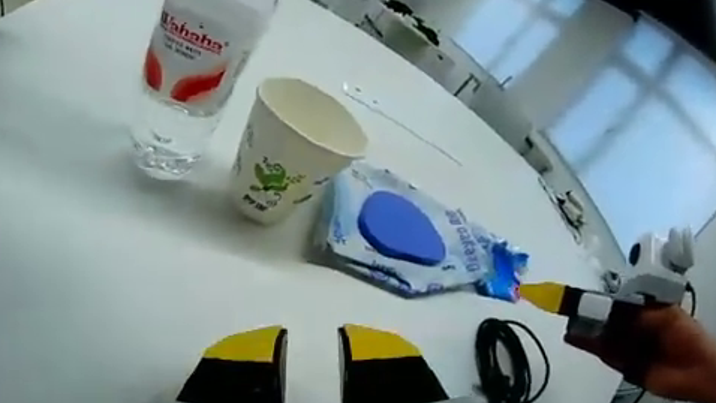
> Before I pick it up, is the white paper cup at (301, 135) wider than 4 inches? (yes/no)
no
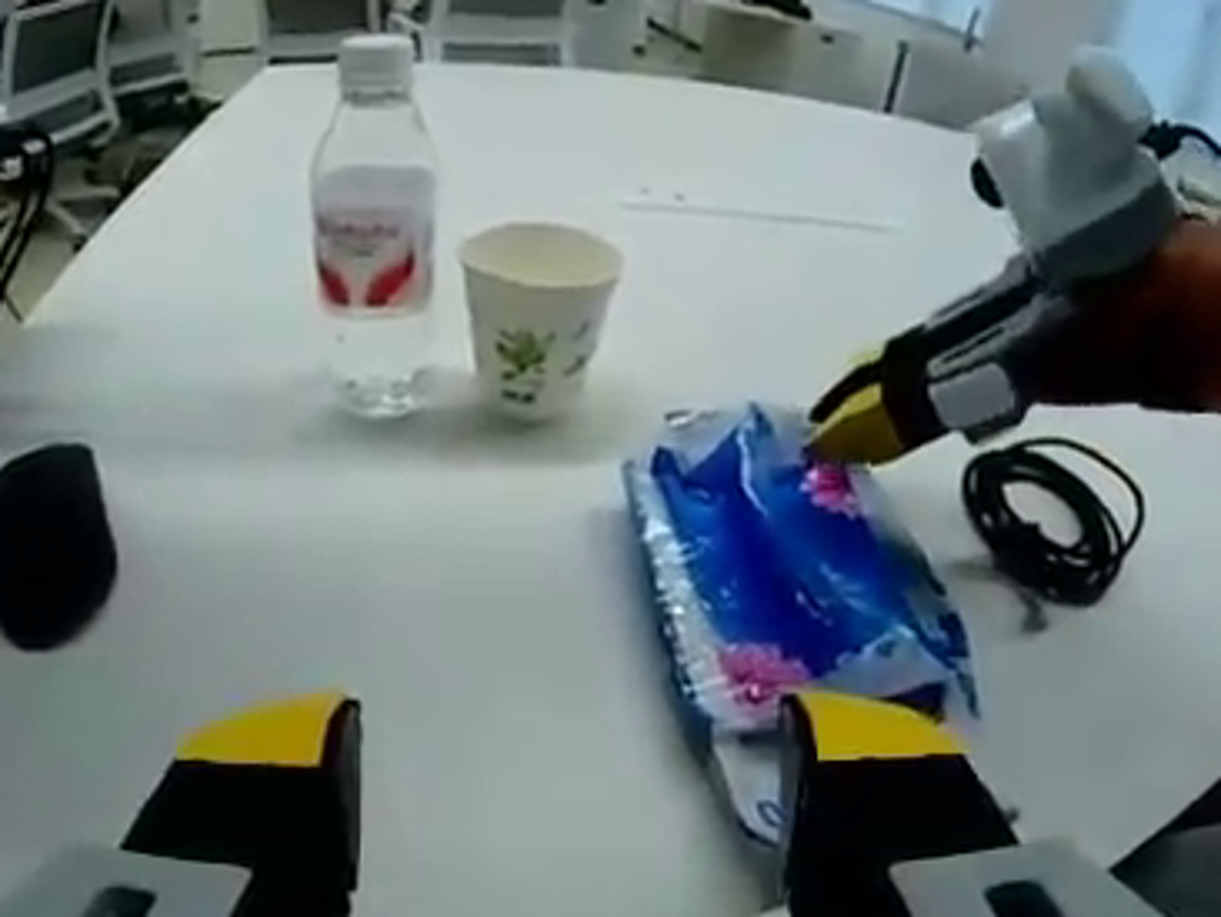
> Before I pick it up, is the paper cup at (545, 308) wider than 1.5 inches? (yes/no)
yes
